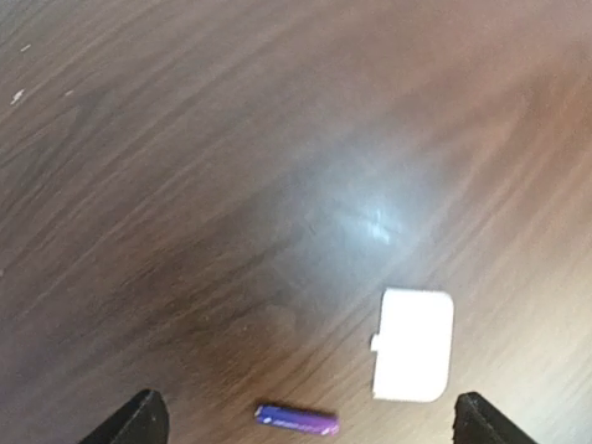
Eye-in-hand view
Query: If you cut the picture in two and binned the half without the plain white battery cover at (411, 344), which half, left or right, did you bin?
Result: left
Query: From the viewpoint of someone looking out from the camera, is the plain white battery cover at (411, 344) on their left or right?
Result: right
